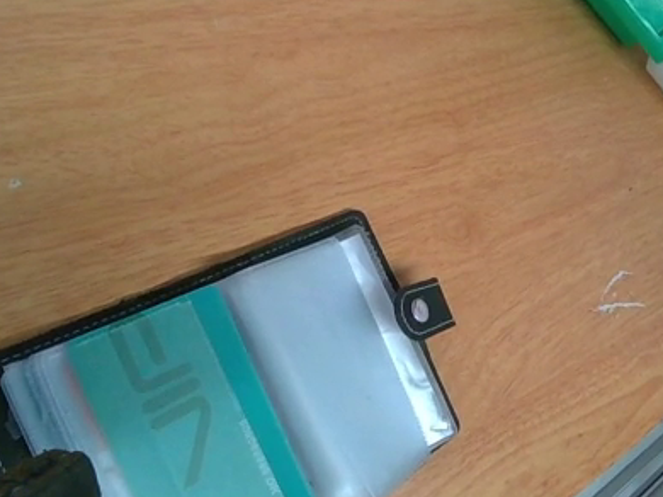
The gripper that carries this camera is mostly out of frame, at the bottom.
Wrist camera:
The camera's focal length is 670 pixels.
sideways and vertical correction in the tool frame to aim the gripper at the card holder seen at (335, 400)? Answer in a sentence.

Aligning the claw with the card holder seen at (335, 400) in the end effector's frame takes 0.027 m left and 0.079 m down.

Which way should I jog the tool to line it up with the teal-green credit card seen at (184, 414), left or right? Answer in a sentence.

For alignment with the teal-green credit card seen at (184, 414), the direction of travel is left.

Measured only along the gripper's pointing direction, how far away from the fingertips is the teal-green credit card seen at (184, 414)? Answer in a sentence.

The fingertips would draw even with the teal-green credit card seen at (184, 414) after a forward move of 0.093 m.

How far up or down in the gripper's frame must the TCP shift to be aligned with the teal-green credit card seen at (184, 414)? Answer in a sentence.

In the gripper frame, the vertical correction needed to align with the teal-green credit card seen at (184, 414) is 0.064 m down.

